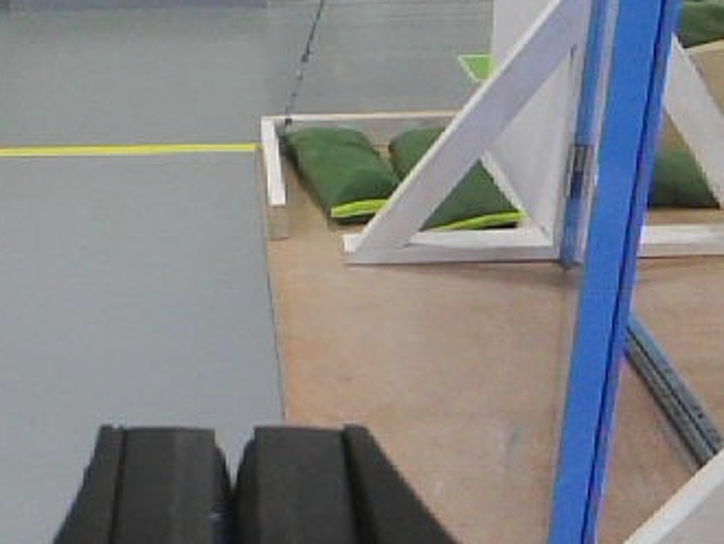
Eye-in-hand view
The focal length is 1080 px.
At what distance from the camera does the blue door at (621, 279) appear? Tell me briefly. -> It's roughly 0.93 m from the lens.
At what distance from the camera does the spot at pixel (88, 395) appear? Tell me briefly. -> It's roughly 1.72 m from the lens.
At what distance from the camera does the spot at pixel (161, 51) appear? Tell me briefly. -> It's roughly 3.41 m from the lens.
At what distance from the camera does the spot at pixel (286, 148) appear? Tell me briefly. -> It's roughly 2.58 m from the lens.
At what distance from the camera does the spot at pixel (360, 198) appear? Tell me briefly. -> It's roughly 2.26 m from the lens.
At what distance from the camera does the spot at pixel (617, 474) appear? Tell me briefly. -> It's roughly 1.55 m from the lens.
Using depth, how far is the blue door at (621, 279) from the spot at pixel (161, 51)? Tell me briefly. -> Around 2.72 m.
